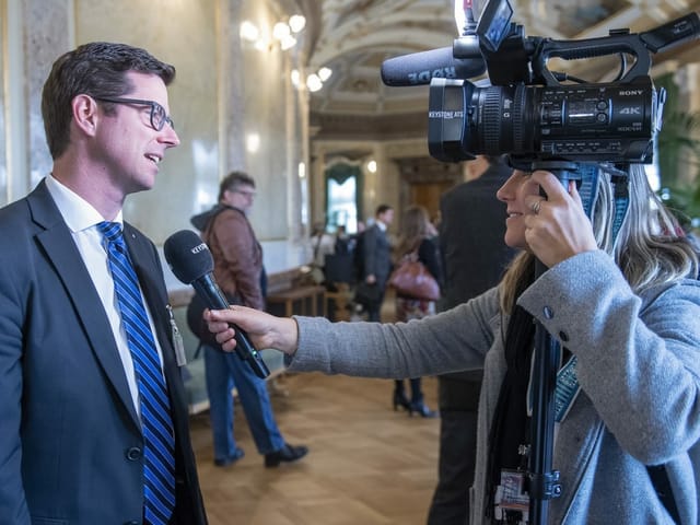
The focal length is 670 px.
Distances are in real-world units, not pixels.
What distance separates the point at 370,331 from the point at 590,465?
1.98 ft

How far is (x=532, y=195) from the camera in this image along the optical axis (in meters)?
1.07

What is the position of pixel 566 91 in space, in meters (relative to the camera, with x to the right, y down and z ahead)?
(0.33, -0.26, 1.03)

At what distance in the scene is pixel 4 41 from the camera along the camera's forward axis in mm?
3172

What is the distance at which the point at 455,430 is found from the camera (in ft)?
8.44

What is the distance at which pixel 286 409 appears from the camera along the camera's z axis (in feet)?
17.7

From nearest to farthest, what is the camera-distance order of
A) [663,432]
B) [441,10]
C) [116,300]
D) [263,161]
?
[663,432]
[116,300]
[263,161]
[441,10]

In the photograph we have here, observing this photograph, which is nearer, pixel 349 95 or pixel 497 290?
pixel 497 290

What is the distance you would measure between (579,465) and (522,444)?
0.45 ft

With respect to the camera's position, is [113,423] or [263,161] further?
[263,161]

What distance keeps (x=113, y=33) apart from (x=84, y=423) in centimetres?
338

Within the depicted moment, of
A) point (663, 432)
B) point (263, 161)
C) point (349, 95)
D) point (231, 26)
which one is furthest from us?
point (349, 95)

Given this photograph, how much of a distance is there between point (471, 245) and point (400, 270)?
2255mm

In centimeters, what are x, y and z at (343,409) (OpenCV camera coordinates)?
(-5, 118, 539)

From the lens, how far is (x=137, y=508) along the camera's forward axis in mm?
1274

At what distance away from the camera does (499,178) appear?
268cm

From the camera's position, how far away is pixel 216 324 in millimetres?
1333

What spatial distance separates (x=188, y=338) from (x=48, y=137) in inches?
153

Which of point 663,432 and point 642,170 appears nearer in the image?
point 663,432

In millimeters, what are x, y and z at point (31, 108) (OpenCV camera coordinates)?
(-1546, -745, 3256)

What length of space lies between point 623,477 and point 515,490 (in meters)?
0.18

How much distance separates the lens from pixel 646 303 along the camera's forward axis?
3.59 feet

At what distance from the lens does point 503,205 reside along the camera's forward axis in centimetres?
263
